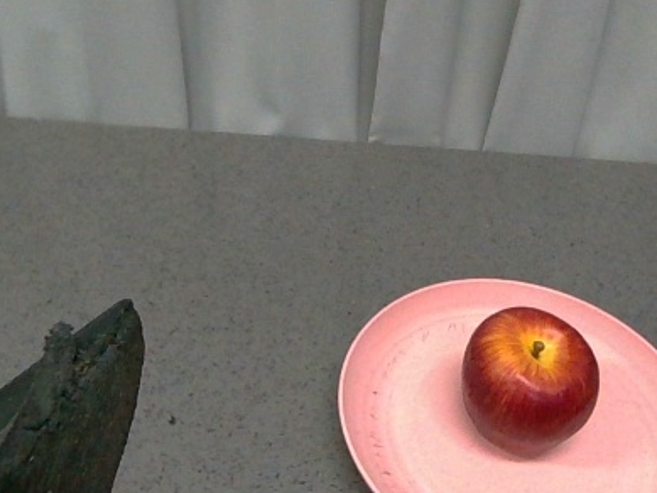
* **alignment offset from the tool axis to the apple at (531, 373):** right by 3.5 inches and down by 8.1 inches
* **tool tip to the apple at (531, 373) along axis:** 7.9 inches
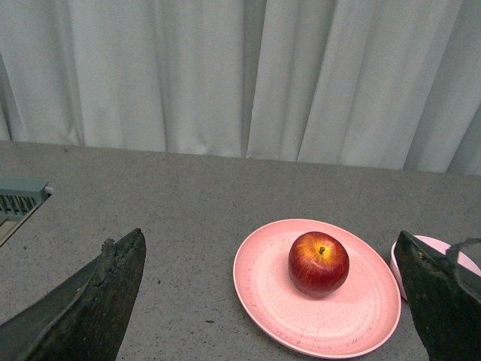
* **alignment offset from the tool axis to the apple at (318, 259):** right by 3.5 inches and down by 8.0 inches
* **tool tip to the apple at (318, 259) along axis:** 7.9 inches
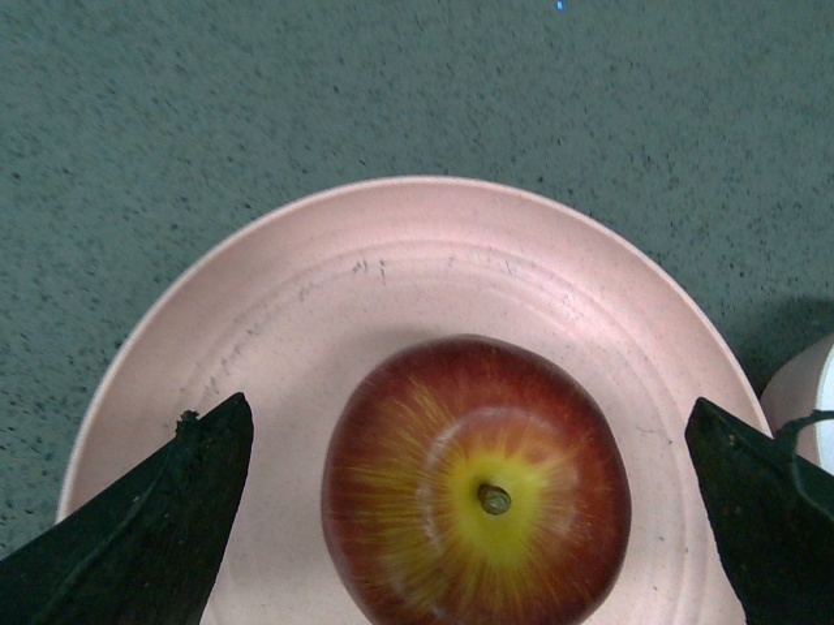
* **alignment offset from the tool axis to the apple at (476, 498):** right by 0.1 inches and down by 0.8 inches
